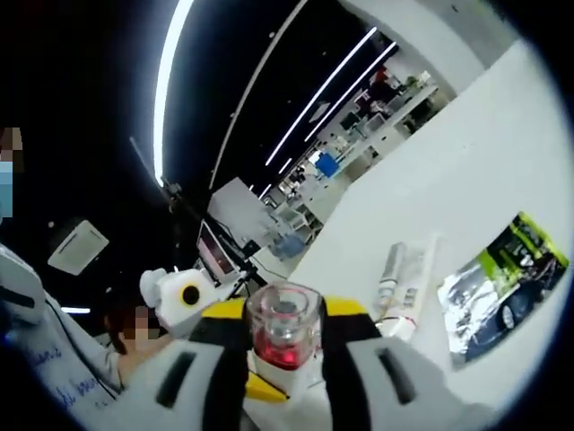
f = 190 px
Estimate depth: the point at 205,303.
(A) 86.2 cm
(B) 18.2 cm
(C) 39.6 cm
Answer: (B) 18.2 cm
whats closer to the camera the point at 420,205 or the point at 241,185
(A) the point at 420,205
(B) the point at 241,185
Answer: (A) the point at 420,205
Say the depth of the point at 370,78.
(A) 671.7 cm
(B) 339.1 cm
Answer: (B) 339.1 cm
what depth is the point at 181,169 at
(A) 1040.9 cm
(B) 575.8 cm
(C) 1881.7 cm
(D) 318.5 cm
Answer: (D) 318.5 cm
